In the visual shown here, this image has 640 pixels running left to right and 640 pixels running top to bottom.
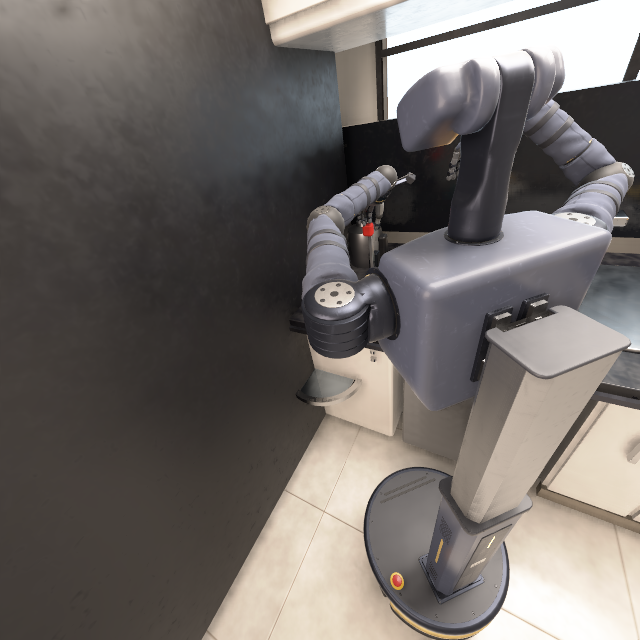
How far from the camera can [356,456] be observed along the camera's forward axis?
1667 millimetres

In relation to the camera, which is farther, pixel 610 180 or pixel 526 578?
pixel 526 578

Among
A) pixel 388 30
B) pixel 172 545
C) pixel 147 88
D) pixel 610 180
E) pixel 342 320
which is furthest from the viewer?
pixel 388 30

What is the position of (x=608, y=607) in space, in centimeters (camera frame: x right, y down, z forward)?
(108.8, 108.4, 106.4)

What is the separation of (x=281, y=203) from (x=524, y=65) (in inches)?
37.08

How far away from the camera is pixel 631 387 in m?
0.793

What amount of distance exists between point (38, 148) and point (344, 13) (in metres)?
0.885

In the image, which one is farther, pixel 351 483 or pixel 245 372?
pixel 351 483

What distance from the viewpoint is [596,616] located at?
105.2cm

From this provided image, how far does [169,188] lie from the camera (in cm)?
73.4

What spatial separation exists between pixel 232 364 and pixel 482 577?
116.2 centimetres

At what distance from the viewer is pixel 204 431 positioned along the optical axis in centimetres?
98.2

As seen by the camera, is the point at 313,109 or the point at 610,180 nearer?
the point at 610,180

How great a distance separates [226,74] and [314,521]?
1.865 m

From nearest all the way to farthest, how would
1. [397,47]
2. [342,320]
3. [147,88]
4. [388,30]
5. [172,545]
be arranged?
[342,320] → [147,88] → [172,545] → [388,30] → [397,47]

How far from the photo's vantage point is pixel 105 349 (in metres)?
0.666

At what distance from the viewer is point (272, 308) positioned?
120.1 cm

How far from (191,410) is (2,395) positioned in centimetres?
45.4

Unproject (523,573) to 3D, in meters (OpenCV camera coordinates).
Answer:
(0.845, 1.053, 1.172)

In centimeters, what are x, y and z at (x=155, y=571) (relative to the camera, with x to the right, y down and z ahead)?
(-52.5, 80.2, 90.0)

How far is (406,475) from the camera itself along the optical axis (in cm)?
129.9

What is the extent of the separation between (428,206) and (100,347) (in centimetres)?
169.5

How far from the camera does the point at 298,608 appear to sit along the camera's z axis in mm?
1197
